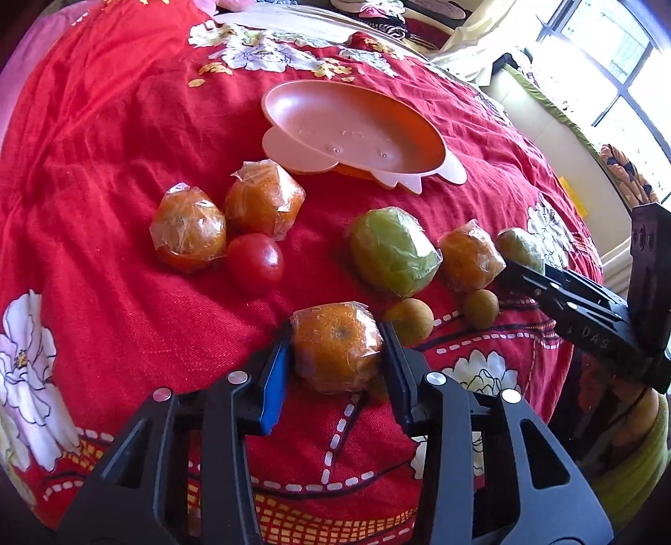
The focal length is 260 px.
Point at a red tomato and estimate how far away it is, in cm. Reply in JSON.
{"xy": [255, 262], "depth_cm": 11.0}
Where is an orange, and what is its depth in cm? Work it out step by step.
Pixel: (336, 339)
Edge pixels: (294, 351), (381, 344)
Size in the image = sqrt((381 - 294)**2 + (351 - 344)**2) = 87 px
Real size ~ 3.6 cm
Depth = focal length * real size / size in the image = 260 * 3.6 / 87 = 10.8 cm
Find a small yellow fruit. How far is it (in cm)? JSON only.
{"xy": [411, 317], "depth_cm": 12.3}
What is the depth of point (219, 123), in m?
0.15
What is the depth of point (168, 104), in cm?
14.5
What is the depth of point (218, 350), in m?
0.09
